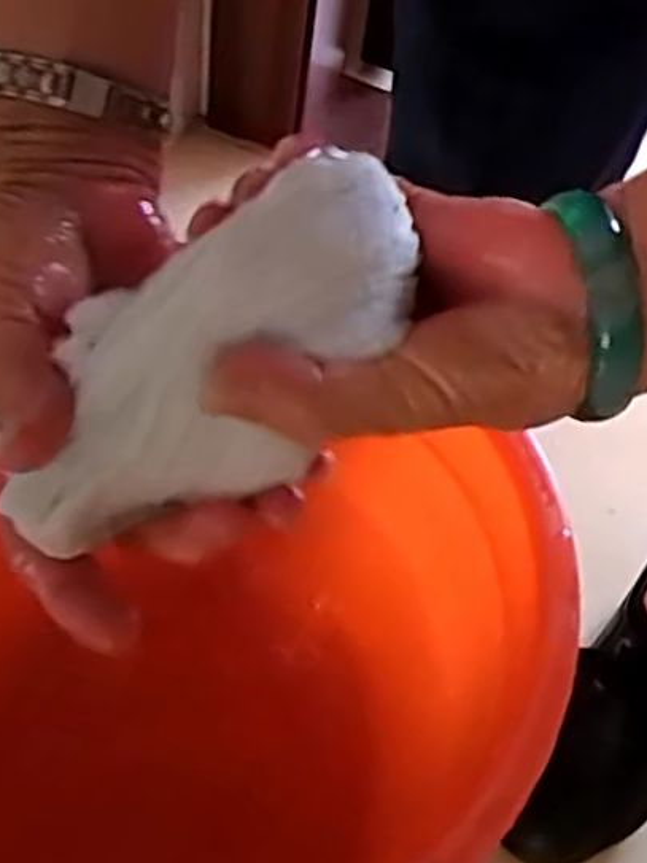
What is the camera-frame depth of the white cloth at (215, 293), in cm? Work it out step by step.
Edge pixels: (0, 514), (419, 239)
Real size parallel to the image plane ≈ 13.4 cm
Size in the image = √((419 - 0)² + (514 - 239)²) = 501 px
Focal length ≈ 990 px
Depth = focal length × real size / size in the image = 990 × 13.4 / 501 = 26.5 cm
